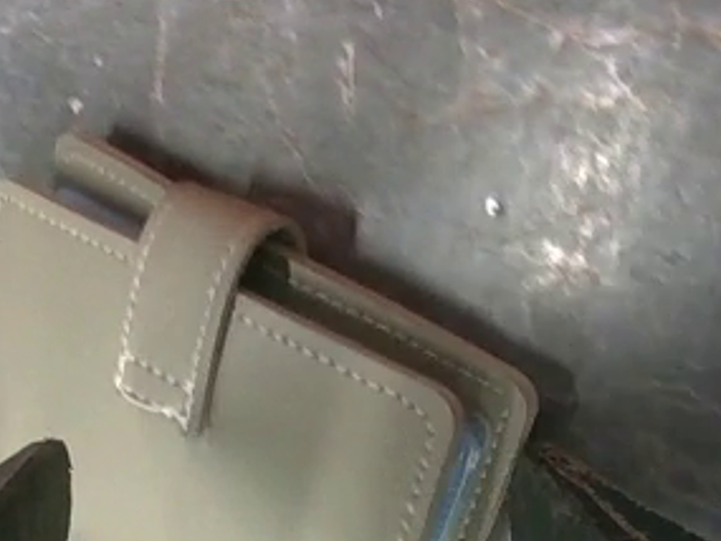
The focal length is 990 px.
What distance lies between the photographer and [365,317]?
0.506 ft

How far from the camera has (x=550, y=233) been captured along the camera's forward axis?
14.7 cm

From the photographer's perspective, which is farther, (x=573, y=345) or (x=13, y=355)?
(x=13, y=355)

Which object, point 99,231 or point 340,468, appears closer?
point 340,468

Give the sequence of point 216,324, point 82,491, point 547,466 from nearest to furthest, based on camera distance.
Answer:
point 547,466, point 216,324, point 82,491

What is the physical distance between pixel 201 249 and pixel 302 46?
0.126ft

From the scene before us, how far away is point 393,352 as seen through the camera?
0.498 ft

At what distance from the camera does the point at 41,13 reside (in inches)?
7.91

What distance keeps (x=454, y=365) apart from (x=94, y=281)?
0.216 ft

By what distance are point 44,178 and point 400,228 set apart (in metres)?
0.087

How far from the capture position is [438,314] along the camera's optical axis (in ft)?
0.522

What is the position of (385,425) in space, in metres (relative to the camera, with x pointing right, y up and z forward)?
(0.004, -0.022, 0.142)

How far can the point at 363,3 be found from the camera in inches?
6.30

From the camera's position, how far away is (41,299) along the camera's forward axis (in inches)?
7.12

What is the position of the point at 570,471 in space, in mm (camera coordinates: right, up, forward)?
(27, -26, 130)

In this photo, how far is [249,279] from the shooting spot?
163 millimetres

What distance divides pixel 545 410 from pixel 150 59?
0.097 meters

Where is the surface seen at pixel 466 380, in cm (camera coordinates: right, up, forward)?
(1.6, -1.6, 14.7)

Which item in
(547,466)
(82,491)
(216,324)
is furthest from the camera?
(82,491)

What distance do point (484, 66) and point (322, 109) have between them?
0.030 m

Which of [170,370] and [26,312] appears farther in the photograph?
[26,312]

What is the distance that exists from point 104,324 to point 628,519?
9.8cm

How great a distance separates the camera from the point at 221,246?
15.5cm
